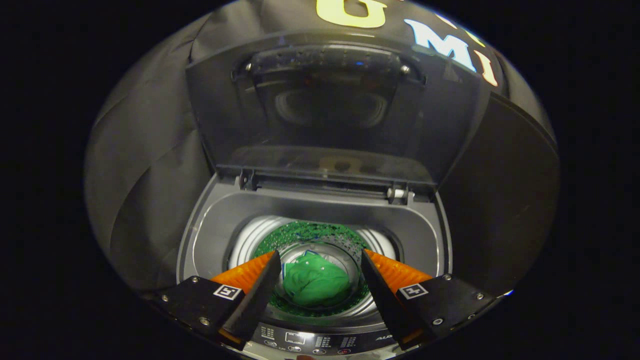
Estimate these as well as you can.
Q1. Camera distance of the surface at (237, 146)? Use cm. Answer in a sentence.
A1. The surface at (237, 146) sits 19.8 cm from the camera.

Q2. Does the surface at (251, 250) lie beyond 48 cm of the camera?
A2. no

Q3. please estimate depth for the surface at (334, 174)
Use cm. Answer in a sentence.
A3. The distance from the camera to the surface at (334, 174) is 22.8 cm.

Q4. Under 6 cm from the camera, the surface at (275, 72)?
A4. no

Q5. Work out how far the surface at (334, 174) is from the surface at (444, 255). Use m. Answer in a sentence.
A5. The 3D distance between the surface at (334, 174) and the surface at (444, 255) comes to 0.211 m.

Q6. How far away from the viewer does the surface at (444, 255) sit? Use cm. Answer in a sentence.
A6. The range from the camera to the surface at (444, 255) is 16.0 cm.

